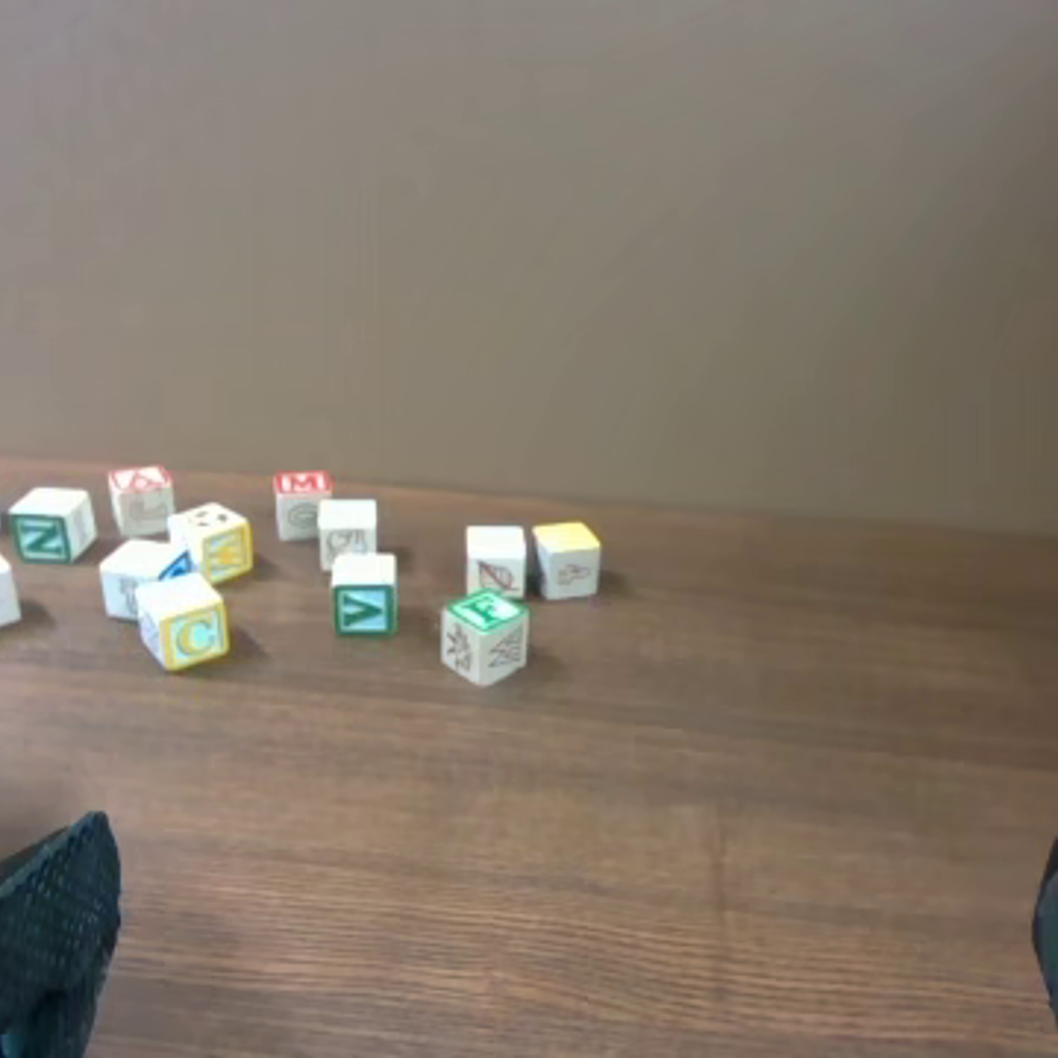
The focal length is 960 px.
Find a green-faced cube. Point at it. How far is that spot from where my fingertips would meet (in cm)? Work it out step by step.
Where the fingertips would meet: at (575, 877), depth ≈ 9.5 cm
Green-faced cube: at (486, 618), depth ≈ 43.4 cm
Ahead = object depth - fingertip depth = 43.4 - 9.5 = 33.9 cm
Right of the fingertips ≈ -4.1 cm
Down from the fingertips ≈ 0.7 cm
Total distance = sqrt(ahead^2 + right^2 + down^2) = sqrt(33.9^2 + (-4.1)^2 + 0.7^2) = 34.2 cm
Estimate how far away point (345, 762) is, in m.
0.384
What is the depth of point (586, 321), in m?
0.593
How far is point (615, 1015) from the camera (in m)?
0.290
